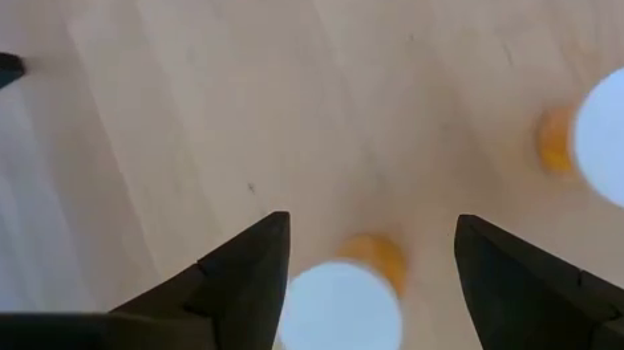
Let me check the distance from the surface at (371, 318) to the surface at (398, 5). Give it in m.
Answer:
0.142 m.
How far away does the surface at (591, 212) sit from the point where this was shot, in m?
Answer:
0.183 m.
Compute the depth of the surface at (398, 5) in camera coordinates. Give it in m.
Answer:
0.201 m.
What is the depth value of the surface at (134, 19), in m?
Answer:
0.244 m.
